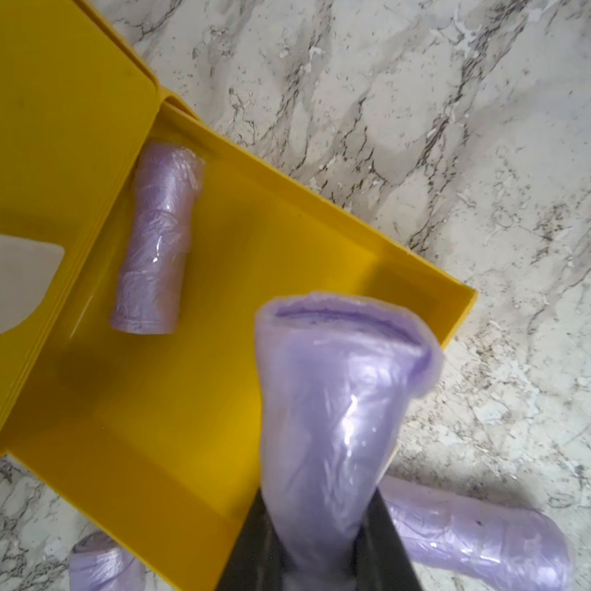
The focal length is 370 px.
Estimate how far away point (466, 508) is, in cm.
19.5
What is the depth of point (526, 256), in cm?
21.1
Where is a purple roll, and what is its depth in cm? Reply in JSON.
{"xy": [167, 184], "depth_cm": 20.8}
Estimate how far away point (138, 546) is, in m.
0.20
